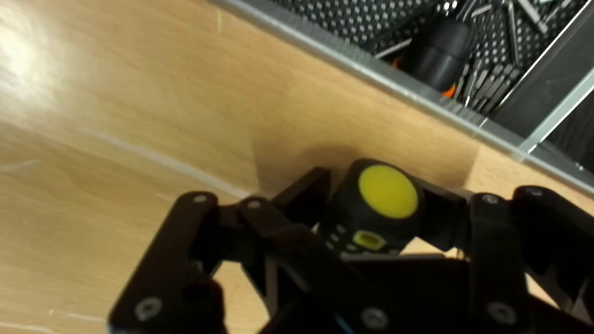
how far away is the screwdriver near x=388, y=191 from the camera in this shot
13.8 cm
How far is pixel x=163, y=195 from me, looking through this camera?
16.3 cm
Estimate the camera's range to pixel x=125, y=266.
19.0 cm
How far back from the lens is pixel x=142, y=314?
7.7 cm
